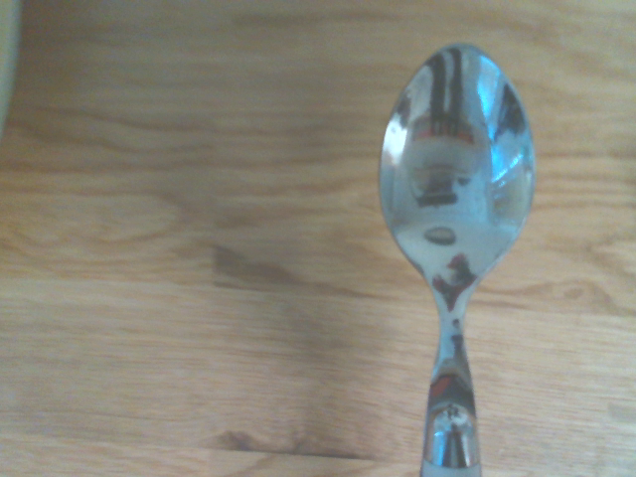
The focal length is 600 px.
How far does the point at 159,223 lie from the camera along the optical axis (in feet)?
0.604

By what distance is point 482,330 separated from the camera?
18.6 cm

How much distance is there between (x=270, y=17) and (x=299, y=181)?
50 mm

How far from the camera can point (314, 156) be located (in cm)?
18.2

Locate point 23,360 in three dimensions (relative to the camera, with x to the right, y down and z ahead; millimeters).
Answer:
(-91, 39, 187)

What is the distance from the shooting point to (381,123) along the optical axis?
18.2 centimetres

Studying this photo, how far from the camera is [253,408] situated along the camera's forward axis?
0.188 meters

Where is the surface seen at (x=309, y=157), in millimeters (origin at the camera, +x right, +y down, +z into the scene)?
(-3, -23, 182)

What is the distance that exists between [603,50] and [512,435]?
120 mm

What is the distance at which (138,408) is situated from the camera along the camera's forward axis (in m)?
0.188

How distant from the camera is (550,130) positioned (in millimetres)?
182

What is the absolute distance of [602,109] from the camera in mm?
182

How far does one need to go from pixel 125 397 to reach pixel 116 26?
0.113 meters

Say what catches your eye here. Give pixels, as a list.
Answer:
- spoon (457, 169)

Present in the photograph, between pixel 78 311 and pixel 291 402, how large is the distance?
7.1cm
